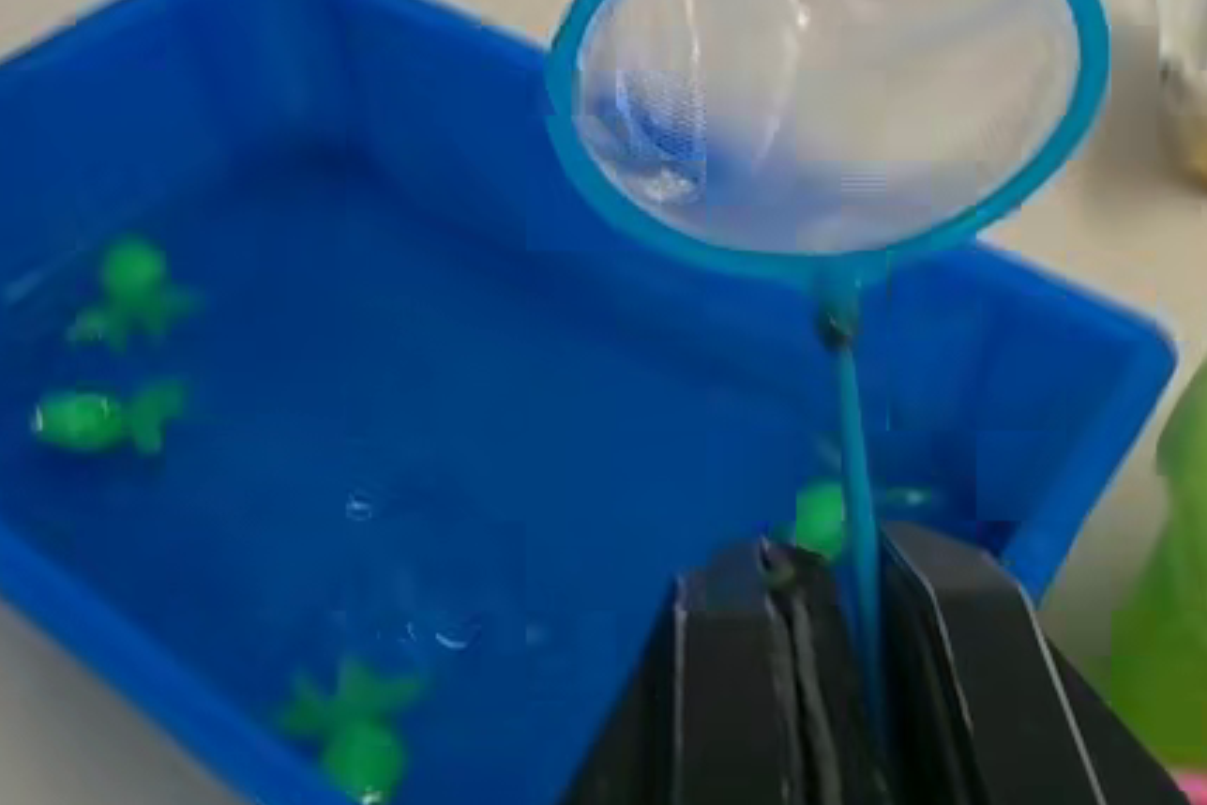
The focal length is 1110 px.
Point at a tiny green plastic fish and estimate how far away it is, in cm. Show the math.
Pixel: (82, 423)
Edge pixels: (32, 417), (175, 417)
Span in the image = 175 − 32 = 143 px
True span ≈ 3.6 cm
Depth = focal length × true span / span in the image = 1110 × 3.6 / 143 = 27.9 cm
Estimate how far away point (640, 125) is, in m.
0.156
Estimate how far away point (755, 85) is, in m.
0.158
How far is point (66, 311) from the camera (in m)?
0.311
